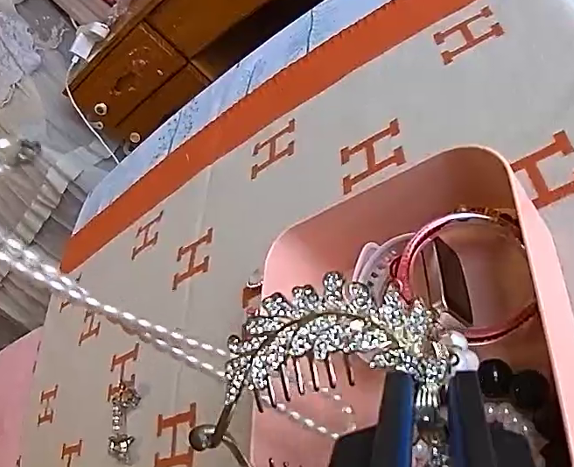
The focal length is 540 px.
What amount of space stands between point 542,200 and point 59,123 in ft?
4.769

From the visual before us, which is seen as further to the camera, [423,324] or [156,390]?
[156,390]

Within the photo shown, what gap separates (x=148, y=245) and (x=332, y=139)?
22.8 centimetres

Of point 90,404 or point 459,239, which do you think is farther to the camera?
point 90,404

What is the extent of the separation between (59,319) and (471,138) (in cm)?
52.5

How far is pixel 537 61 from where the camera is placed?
0.273 m

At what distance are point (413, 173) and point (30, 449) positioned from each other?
516mm

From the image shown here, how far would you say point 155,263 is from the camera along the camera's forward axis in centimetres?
47.8

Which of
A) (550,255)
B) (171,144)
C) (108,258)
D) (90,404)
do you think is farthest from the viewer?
(171,144)

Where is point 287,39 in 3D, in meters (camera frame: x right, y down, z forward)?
(-0.007, -0.208, 0.557)

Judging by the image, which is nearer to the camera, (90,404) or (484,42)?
(484,42)

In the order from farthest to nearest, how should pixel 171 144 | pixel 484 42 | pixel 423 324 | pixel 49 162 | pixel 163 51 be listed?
1. pixel 49 162
2. pixel 163 51
3. pixel 171 144
4. pixel 484 42
5. pixel 423 324

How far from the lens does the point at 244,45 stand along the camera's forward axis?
1.223m

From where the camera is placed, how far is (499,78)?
289 millimetres

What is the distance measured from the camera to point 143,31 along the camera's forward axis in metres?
1.162

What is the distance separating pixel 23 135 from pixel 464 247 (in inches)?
57.11

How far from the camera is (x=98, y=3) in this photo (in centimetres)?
147.1

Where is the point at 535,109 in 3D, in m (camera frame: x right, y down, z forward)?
(0.128, -0.067, 0.256)

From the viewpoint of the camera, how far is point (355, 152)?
1.136 ft

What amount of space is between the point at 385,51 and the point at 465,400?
344 mm

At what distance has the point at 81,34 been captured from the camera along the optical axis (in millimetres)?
1298

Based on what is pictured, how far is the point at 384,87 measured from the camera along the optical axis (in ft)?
1.201

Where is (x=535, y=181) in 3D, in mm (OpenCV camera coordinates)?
(116, -25, 232)
